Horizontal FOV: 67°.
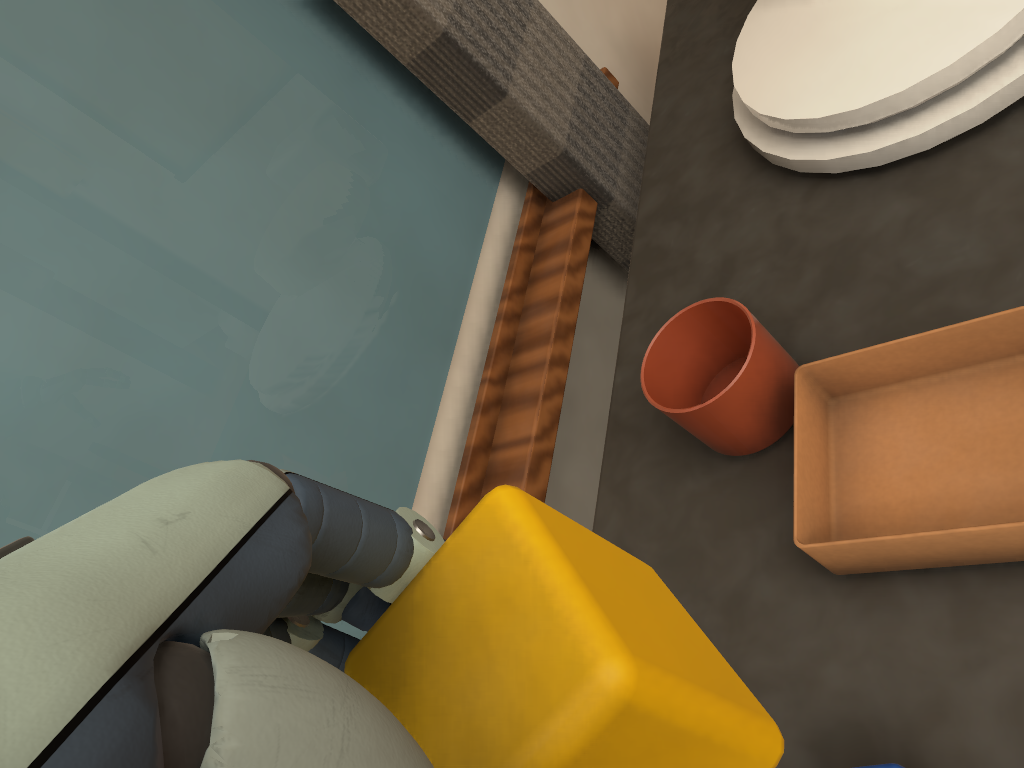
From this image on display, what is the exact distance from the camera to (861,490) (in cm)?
57.8

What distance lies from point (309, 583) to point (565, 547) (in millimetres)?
50

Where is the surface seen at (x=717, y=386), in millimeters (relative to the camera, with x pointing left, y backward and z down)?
(-191, -725, 2)

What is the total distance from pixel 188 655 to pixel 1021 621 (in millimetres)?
534

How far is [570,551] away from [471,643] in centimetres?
2.2

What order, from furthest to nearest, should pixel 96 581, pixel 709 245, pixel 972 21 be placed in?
pixel 709 245 → pixel 972 21 → pixel 96 581

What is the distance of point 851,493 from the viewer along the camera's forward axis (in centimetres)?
58.3

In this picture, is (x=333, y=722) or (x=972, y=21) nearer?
(x=333, y=722)

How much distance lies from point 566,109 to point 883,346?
2.160 feet

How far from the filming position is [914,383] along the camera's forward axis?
58.9cm

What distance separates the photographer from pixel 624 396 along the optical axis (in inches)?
32.14

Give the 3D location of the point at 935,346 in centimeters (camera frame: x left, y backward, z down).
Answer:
(-30.0, -55.2, -2.7)

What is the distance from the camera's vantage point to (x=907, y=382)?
1.944ft

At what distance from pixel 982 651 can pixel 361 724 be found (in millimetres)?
518

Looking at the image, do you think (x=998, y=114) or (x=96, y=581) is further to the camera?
(x=998, y=114)

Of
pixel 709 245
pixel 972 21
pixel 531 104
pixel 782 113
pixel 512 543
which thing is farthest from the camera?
pixel 531 104

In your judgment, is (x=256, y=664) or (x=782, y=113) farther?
(x=782, y=113)

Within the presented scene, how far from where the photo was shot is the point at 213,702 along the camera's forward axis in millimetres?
73

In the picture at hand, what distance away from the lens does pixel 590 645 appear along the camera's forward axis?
108 mm

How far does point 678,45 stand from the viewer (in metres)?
1.092

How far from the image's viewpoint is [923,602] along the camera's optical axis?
0.514 meters

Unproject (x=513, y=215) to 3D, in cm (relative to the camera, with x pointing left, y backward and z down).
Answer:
(-0.2, -113.6, -24.6)

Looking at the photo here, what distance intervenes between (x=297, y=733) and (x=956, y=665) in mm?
525
